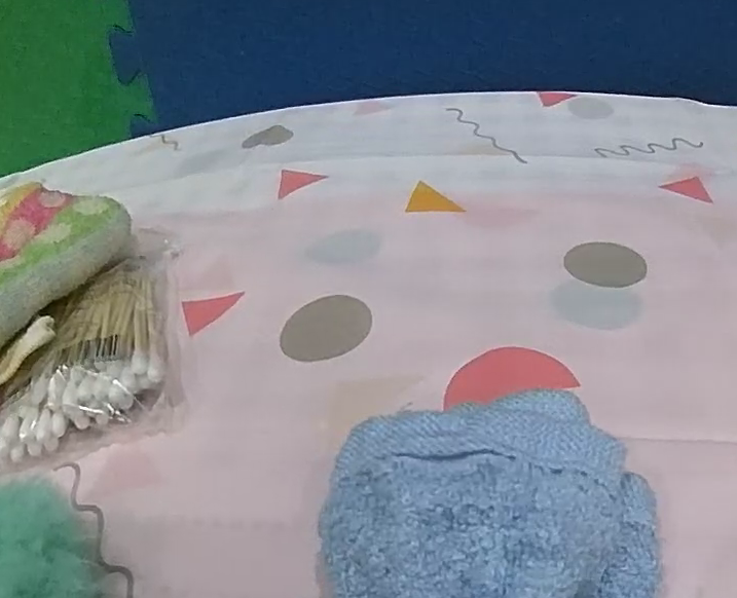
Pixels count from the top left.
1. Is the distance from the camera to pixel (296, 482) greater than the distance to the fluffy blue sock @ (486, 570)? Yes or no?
Yes.
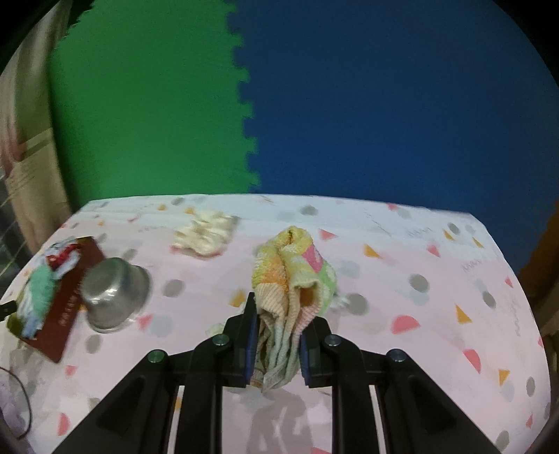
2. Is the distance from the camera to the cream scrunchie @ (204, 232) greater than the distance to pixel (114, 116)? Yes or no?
No.
